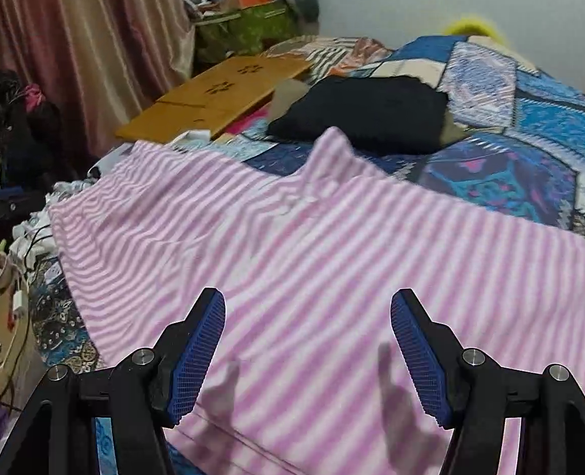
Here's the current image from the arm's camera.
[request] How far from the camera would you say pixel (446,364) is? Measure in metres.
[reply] Pixel (446,364) sits about 0.072 m away.
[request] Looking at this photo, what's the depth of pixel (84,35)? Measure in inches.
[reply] It's roughly 40.4 in from the lens.
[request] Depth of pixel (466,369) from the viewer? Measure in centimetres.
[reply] Roughly 6.8 cm.
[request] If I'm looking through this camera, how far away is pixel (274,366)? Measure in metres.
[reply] Maybe 0.152 m.
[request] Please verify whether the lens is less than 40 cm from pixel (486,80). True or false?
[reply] False.
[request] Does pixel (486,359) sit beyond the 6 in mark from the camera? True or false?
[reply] False.
